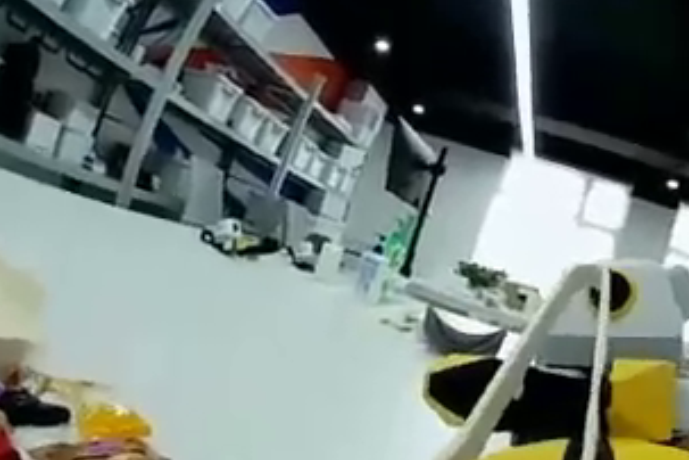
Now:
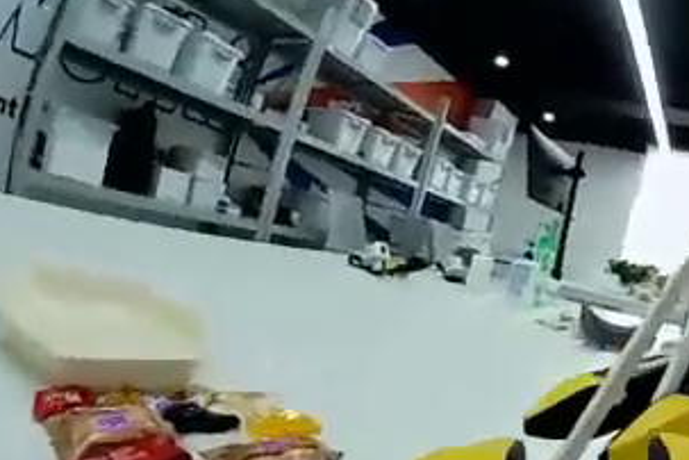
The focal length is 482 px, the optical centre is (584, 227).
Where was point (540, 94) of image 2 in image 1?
[413, 84]
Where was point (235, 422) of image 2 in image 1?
[66, 416]
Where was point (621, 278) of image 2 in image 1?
[470, 282]
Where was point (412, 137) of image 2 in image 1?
[281, 112]
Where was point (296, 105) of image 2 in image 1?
[174, 63]
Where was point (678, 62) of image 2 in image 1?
[557, 71]
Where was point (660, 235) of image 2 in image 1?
[512, 242]
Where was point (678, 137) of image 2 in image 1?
[544, 145]
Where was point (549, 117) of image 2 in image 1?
[418, 109]
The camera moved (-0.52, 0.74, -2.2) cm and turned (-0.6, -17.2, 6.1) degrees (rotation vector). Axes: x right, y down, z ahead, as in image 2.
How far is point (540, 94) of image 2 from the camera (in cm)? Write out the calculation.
Match in image 1: (413, 84)
Lens distortion: too large to triangulate
Estimated depth ≈ 527.3 cm
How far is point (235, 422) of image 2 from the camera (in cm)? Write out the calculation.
Match in image 1: (66, 416)
Lens distortion: too large to triangulate
Estimated depth ≈ 22.8 cm
